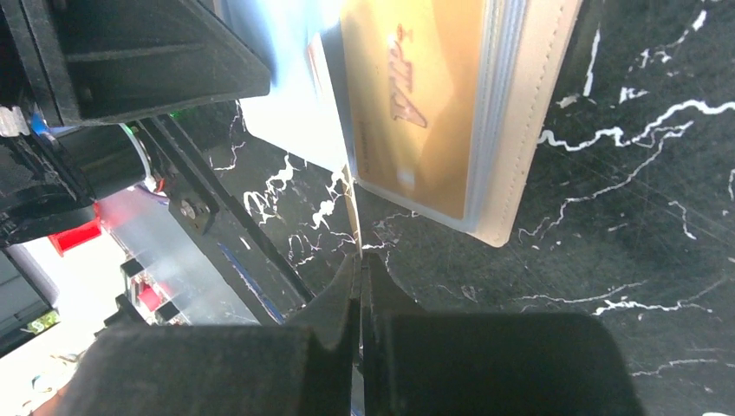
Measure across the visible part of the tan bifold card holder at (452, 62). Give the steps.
Physical span ~ 7.2 cm
Edges: (345, 64), (541, 124)
Apparent span = sqrt((541 - 345)**2 + (124 - 64)**2) = 205 px
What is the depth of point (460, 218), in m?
0.149
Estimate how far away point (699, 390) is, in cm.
13.1
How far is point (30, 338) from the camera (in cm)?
175.5
